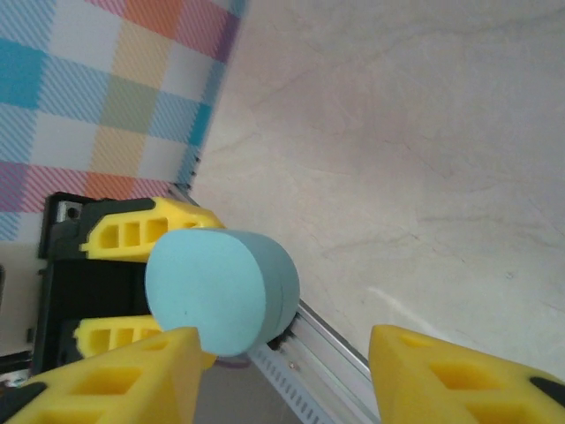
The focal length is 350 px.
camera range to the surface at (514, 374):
6.3 centimeters
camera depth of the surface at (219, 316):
10.7 centimeters
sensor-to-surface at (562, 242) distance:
27.8 centimeters
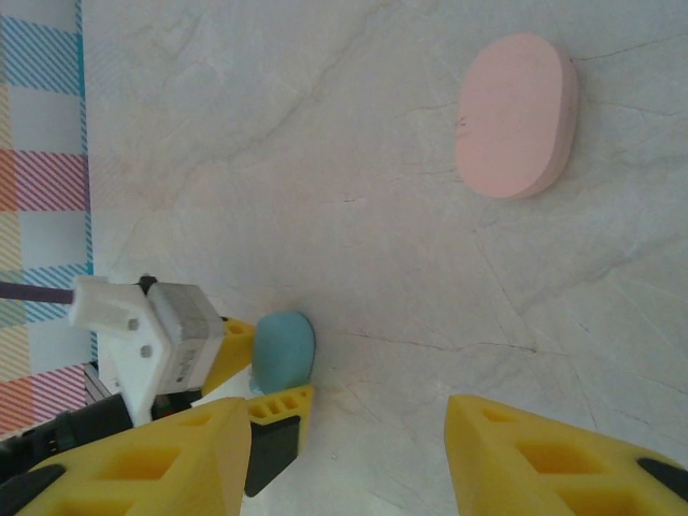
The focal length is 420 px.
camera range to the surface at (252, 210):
32.0 centimeters
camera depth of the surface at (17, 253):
61.9 centimeters
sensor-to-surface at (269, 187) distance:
30.2 centimeters
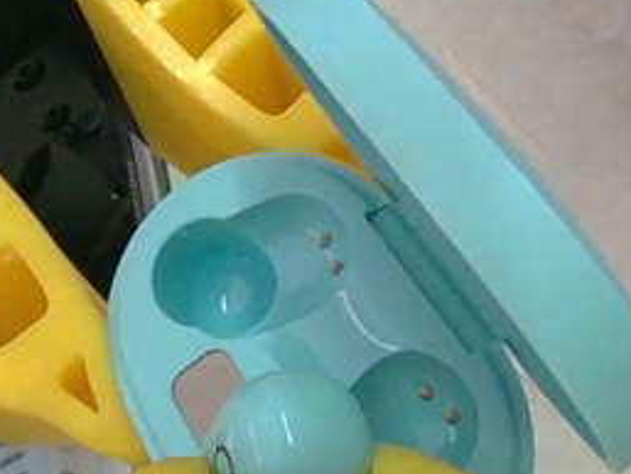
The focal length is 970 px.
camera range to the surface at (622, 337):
7.8 centimeters
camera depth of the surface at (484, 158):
7.6 centimeters
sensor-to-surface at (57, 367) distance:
11.7 centimeters
